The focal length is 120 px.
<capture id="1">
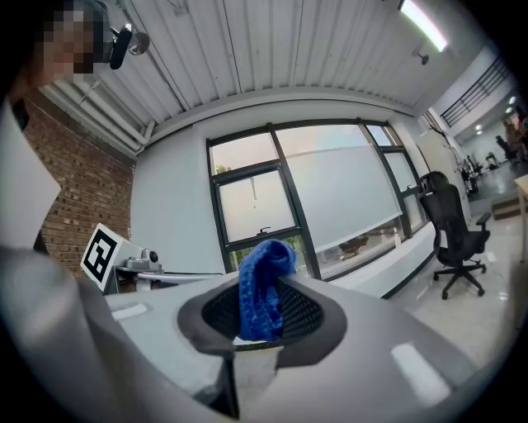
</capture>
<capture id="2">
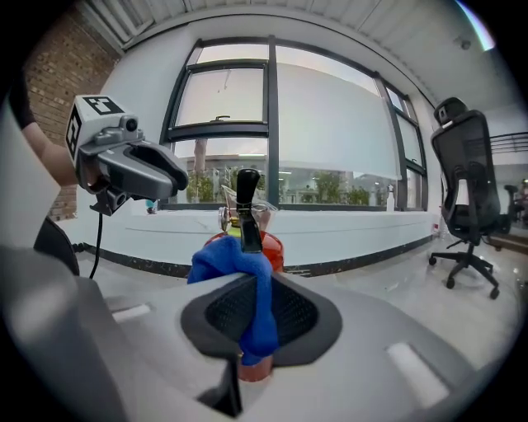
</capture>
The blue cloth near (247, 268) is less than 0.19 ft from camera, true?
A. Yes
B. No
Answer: B
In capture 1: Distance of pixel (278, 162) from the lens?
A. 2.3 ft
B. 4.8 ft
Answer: B
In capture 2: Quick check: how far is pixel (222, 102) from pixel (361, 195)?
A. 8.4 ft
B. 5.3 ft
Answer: B
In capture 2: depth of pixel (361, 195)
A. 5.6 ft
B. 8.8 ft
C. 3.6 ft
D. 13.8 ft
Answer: C
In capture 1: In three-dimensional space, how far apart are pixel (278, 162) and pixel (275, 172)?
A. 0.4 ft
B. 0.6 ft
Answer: A
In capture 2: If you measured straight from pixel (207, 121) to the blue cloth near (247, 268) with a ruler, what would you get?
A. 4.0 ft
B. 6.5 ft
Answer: A
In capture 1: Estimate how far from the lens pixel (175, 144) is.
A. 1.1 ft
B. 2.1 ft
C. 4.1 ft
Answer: C
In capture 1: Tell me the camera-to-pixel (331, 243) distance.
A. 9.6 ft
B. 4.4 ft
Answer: B
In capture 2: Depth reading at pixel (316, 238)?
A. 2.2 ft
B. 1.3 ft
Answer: A
